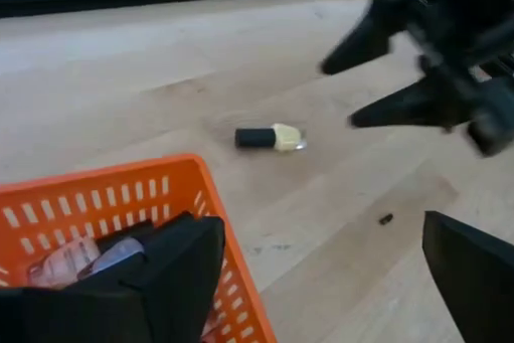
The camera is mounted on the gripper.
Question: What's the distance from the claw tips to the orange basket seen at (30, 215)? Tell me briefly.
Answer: 14.5 centimetres.

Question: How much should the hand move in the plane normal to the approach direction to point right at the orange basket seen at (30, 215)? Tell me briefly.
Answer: It's 13.8 centimetres to the left and 2.1 centimetres down.

